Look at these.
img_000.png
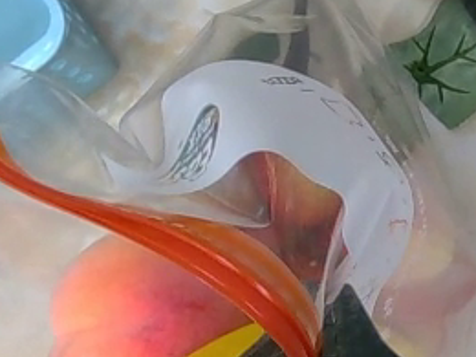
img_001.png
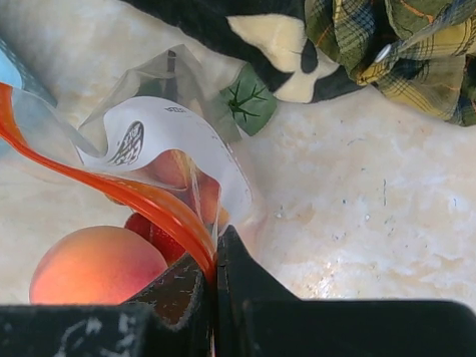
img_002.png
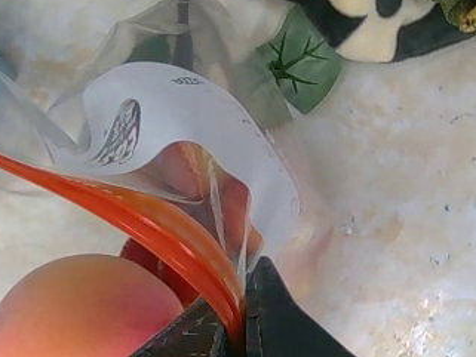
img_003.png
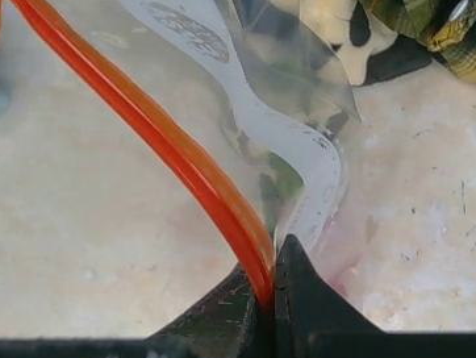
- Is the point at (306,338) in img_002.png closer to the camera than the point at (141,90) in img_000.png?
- yes
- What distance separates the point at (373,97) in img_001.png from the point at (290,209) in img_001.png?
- approx. 0.134 m
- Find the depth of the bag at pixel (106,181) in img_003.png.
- approx. 0.380 m
